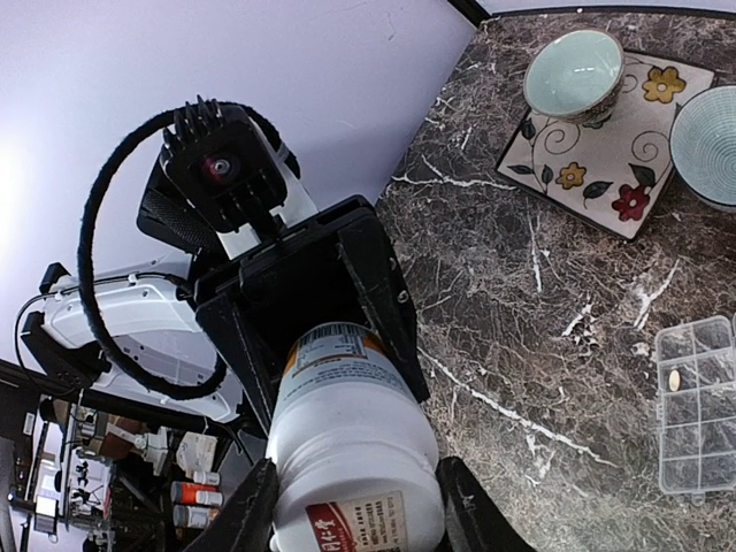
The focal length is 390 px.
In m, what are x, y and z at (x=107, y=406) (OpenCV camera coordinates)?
(-0.506, 0.263, 0.661)

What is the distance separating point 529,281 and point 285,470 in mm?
358

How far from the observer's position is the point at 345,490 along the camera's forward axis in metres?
0.074

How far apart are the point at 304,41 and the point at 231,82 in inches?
5.27

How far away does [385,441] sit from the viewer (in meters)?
0.085

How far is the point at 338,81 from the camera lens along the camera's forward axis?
603mm

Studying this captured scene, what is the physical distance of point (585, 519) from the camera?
24.6cm

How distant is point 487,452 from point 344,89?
1.884ft

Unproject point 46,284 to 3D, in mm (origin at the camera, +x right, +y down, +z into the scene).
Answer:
(-322, 8, 322)

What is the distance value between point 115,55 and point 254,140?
52.5 centimetres

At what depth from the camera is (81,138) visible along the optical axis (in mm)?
476

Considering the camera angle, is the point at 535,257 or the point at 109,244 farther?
the point at 109,244

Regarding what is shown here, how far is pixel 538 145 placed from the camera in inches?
15.99

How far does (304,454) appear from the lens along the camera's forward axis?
0.084 metres

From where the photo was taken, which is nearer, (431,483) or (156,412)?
(431,483)

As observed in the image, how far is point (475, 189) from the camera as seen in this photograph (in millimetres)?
486

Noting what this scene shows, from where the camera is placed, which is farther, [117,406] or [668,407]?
[117,406]
